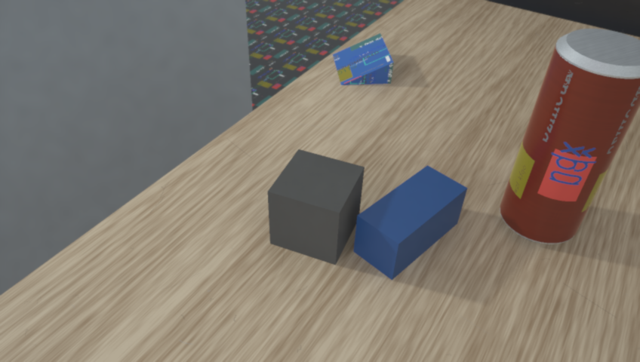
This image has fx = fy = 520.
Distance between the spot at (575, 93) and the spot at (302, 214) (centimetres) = 16.8
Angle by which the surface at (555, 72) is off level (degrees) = 90
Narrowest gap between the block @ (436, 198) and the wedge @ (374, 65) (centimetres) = 16.8
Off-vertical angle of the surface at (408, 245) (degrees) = 0
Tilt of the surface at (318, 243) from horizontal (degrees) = 90
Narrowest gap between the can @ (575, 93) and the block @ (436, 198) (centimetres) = 3.1
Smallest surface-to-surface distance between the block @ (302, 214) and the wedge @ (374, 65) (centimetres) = 17.0
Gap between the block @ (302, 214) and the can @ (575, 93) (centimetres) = 10.0
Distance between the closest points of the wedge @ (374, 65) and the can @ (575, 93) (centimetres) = 17.9
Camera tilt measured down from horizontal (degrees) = 41
